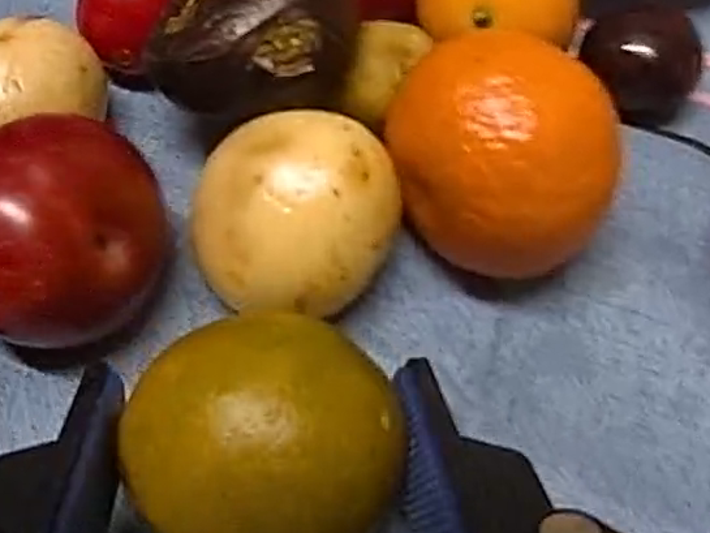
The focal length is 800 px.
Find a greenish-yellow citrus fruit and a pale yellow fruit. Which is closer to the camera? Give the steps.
Greenish-yellow citrus fruit: pixel (262, 439), depth ≈ 9.5 cm
Pale yellow fruit: pixel (295, 209), depth ≈ 12.8 cm
Compare the depths: 9.5 < 12.8
Closer: greenish-yellow citrus fruit
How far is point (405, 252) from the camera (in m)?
0.15
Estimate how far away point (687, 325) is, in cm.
14.0
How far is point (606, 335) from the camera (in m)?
0.14
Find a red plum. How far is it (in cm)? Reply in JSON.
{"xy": [50, 228], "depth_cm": 12.0}
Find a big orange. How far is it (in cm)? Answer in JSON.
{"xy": [503, 150], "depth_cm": 12.6}
